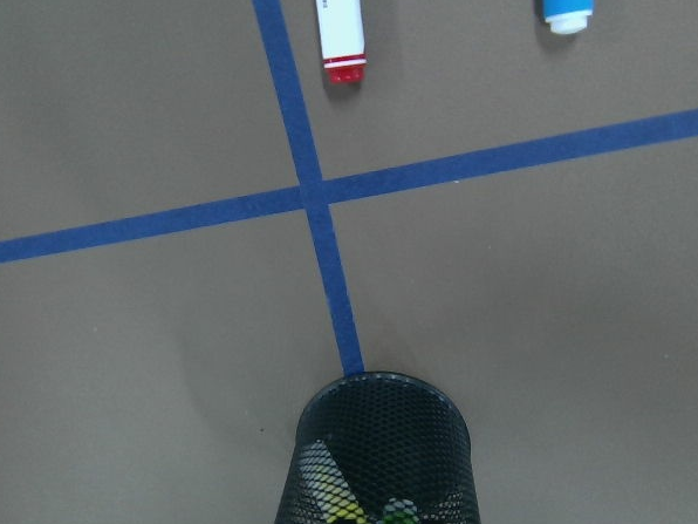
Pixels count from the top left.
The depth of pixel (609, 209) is 21.4 cm.
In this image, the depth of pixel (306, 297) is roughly 23.9 cm.
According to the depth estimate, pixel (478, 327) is 23.6 cm from the camera.
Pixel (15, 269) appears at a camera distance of 24.8 cm.
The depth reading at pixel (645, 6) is 18.9 cm.
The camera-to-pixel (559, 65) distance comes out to 19.8 cm.
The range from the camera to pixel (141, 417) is 27.0 cm.
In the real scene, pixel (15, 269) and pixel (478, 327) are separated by 21.3 cm, point to point.
